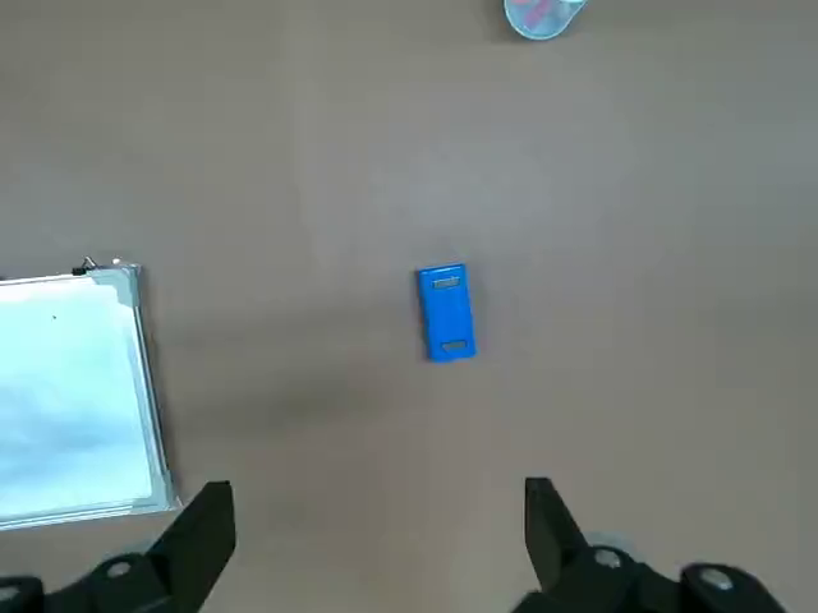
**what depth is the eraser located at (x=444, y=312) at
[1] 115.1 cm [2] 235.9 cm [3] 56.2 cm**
3

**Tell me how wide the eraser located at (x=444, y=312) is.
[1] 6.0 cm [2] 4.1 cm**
1

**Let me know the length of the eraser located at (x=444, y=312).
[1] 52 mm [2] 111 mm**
2

